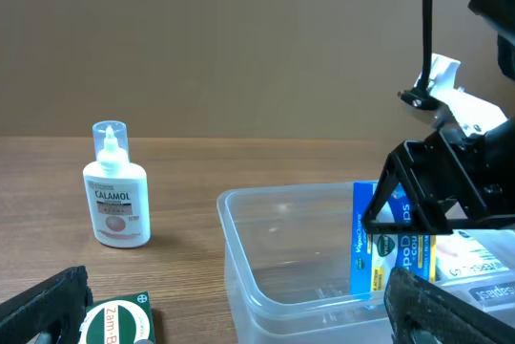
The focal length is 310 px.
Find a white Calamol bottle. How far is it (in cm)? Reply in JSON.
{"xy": [114, 177], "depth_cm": 29.4}
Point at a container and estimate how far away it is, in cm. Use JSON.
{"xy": [286, 223], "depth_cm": 32.8}
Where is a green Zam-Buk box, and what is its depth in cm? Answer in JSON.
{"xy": [118, 324], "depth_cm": 23.6}
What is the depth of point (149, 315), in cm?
24.5
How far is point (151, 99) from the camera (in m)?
0.577
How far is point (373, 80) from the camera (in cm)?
63.4
